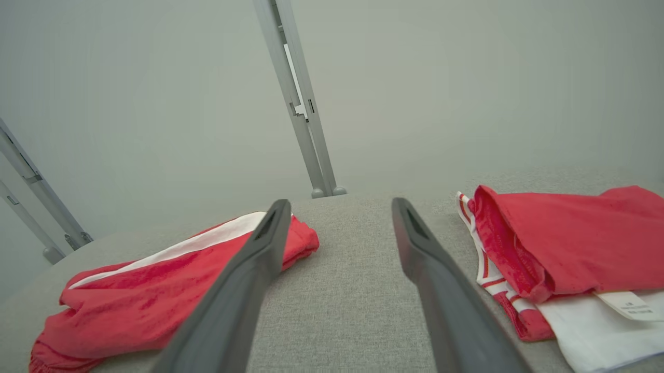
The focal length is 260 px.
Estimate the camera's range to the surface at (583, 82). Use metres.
0.57
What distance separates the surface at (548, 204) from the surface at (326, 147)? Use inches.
21
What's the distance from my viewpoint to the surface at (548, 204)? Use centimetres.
25
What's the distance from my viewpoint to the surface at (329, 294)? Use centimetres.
26
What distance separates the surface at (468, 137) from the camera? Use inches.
26
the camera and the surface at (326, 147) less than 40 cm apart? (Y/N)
N
